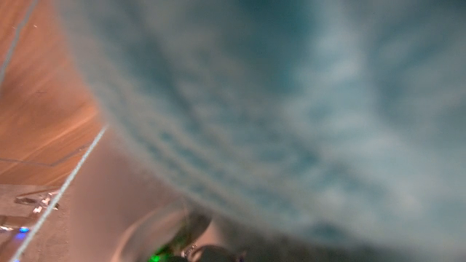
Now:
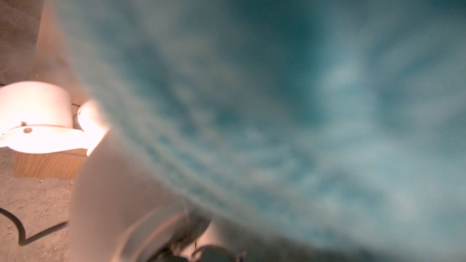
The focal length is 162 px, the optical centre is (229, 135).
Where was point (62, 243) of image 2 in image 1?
out of view
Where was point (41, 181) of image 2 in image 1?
out of view
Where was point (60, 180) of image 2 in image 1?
out of view
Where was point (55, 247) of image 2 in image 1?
out of view
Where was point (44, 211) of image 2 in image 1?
out of view
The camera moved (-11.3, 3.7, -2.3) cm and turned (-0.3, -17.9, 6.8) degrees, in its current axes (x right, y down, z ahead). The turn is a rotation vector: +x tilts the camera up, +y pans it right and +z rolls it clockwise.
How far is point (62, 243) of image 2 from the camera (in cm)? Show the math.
Match in image 1: out of view, so can't triangulate
Depth ≈ 66.5 cm
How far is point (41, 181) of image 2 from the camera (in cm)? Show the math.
Match in image 1: out of view, so can't triangulate
Depth ≈ 70.5 cm
